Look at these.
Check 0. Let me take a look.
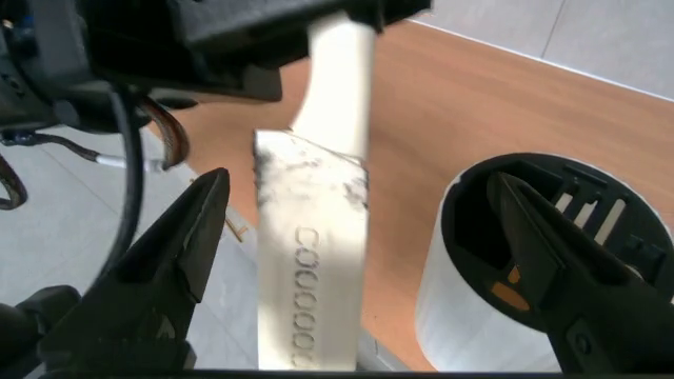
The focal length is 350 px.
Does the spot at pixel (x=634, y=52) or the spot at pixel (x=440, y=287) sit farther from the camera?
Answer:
The spot at pixel (x=634, y=52)
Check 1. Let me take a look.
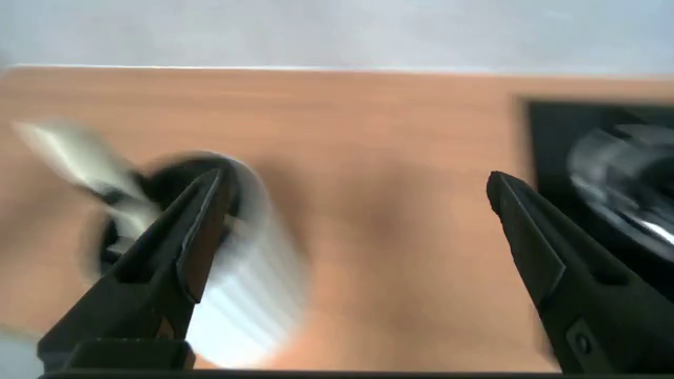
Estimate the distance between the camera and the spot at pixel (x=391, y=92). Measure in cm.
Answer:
66.5 centimeters
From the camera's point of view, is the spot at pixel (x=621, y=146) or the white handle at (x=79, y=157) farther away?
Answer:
The spot at pixel (x=621, y=146)
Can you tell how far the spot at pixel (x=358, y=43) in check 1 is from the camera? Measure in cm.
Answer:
66.1 centimeters
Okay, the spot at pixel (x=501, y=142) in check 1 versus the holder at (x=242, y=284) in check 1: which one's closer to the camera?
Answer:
The holder at (x=242, y=284) in check 1
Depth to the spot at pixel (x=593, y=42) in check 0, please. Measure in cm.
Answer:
57.8 centimeters
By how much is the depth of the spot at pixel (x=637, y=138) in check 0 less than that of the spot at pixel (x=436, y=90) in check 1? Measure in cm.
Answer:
12.9 centimeters
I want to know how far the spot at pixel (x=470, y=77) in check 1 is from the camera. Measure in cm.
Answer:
66.3 centimeters
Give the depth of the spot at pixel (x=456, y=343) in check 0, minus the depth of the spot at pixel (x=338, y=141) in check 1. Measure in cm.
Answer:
-33.6 centimeters
